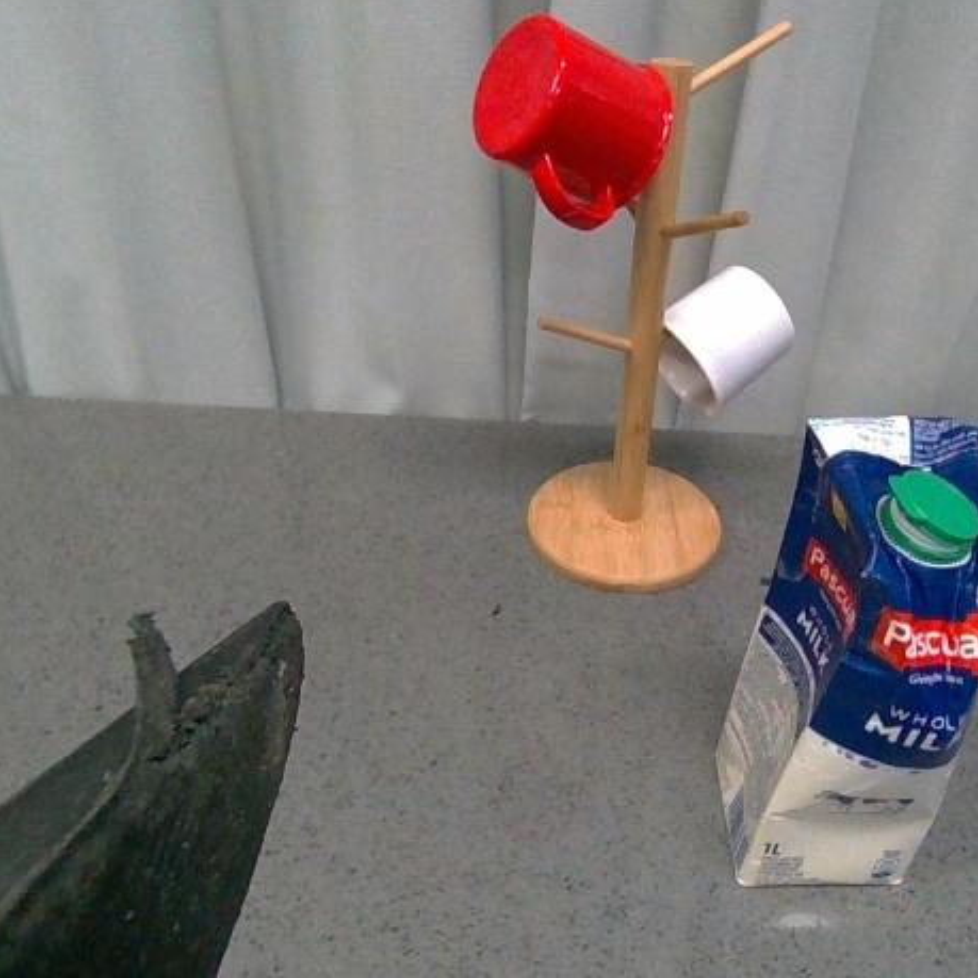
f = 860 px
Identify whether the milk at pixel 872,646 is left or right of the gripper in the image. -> Pretty sure it's right.
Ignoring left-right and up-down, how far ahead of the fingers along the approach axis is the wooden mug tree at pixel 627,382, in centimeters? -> 39.7 cm ahead.
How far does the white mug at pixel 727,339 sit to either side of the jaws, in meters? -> Just about 0.081 m to the right.
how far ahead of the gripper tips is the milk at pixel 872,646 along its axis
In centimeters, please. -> Estimated 13.6 cm.
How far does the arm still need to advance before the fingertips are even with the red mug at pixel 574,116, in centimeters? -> Approx. 32.4 cm.
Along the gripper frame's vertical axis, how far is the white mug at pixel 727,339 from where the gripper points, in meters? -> For the arm to point straight at the white mug at pixel 727,339, its up/down shift in the end effector's frame is 0.109 m down.
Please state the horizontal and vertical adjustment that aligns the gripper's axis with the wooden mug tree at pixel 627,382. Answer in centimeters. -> Move the gripper 2.4 cm to the right and 13.9 cm down.
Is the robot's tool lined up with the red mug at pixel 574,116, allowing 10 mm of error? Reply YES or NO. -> NO
